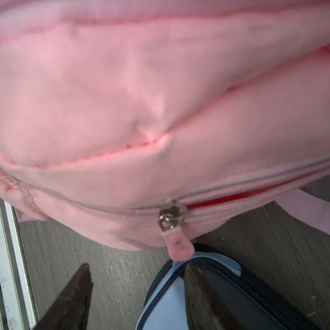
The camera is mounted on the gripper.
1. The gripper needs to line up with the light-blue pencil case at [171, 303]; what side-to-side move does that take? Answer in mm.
right: 26mm
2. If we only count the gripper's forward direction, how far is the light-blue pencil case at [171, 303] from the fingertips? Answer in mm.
about 21mm
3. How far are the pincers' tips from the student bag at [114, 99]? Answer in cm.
about 7.9cm
